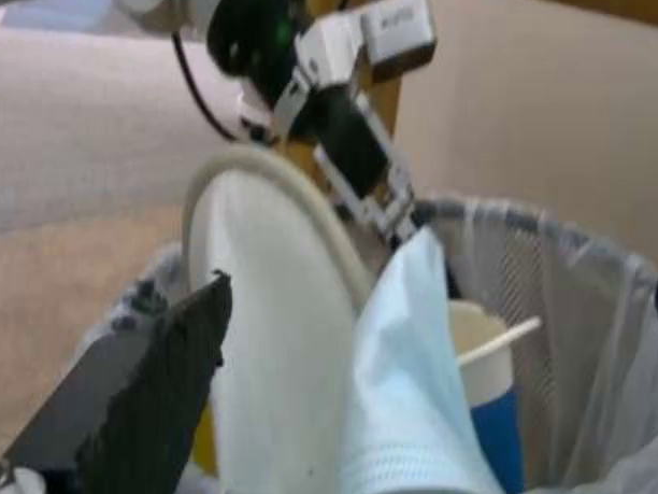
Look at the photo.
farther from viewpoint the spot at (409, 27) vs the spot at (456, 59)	spot at (456, 59)
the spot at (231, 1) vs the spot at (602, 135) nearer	spot at (231, 1)
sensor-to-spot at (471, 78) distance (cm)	132.7
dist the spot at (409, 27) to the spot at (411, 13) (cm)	0.6
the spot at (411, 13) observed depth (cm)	29.5
